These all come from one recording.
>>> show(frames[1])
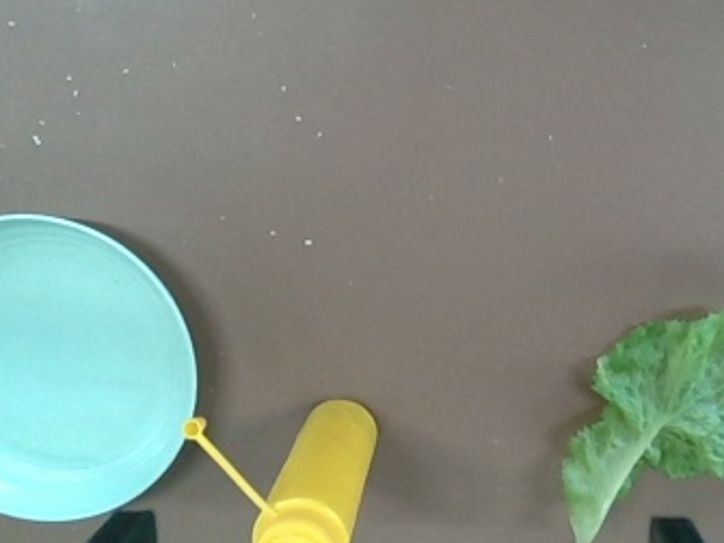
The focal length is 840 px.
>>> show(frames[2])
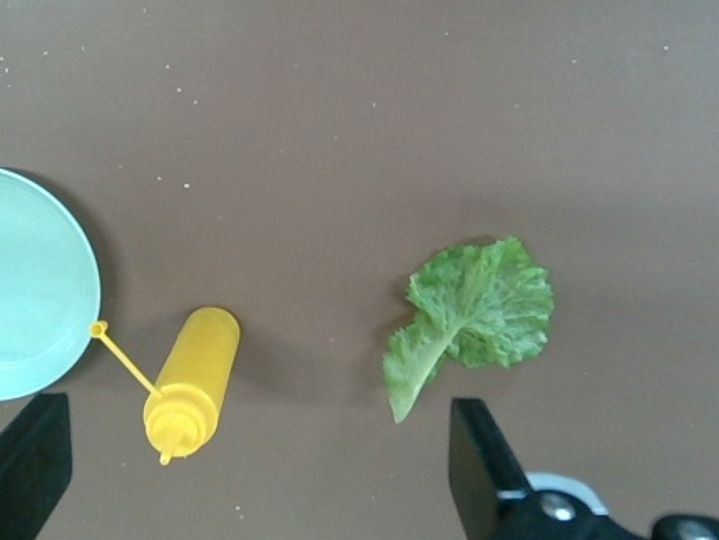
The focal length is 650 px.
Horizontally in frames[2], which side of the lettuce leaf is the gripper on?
left
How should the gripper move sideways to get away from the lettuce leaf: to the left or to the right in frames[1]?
left
